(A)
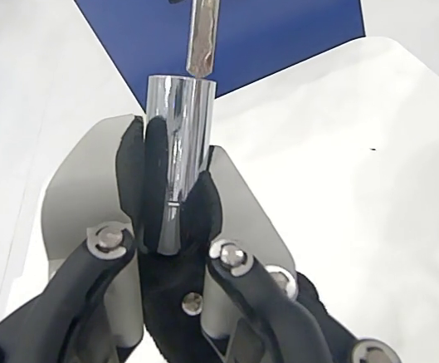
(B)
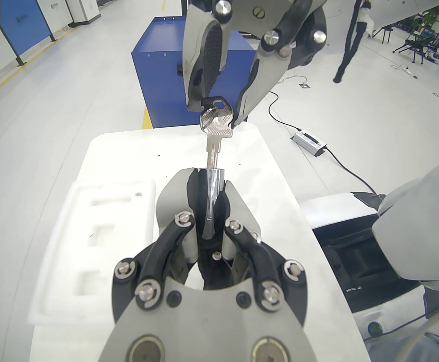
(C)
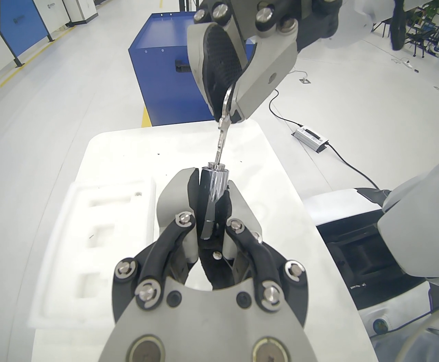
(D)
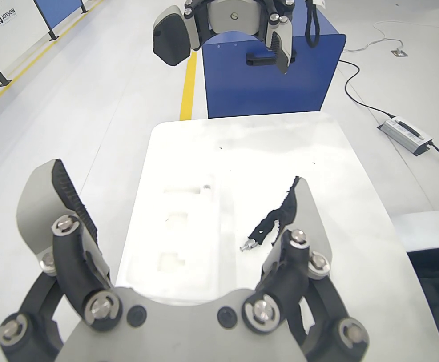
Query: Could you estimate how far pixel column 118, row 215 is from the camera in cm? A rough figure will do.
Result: 118 cm
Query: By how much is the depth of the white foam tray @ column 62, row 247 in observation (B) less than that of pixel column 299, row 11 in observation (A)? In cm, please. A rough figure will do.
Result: 30 cm
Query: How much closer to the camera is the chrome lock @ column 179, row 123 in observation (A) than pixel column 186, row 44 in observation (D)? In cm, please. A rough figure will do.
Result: 12 cm
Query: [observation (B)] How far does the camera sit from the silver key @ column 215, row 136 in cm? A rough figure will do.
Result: 12 cm
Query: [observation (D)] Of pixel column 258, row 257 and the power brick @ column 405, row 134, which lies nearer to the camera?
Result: pixel column 258, row 257
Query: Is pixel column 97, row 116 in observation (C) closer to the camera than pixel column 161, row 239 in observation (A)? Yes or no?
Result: no
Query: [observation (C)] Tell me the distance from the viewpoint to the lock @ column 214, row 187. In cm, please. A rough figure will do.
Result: 11 cm
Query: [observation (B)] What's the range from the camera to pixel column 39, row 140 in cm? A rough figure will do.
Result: 143 cm
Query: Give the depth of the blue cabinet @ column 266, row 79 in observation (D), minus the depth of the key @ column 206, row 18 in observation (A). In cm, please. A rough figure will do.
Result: 59 cm
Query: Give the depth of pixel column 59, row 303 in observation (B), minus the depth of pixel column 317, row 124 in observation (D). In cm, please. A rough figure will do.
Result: -45 cm
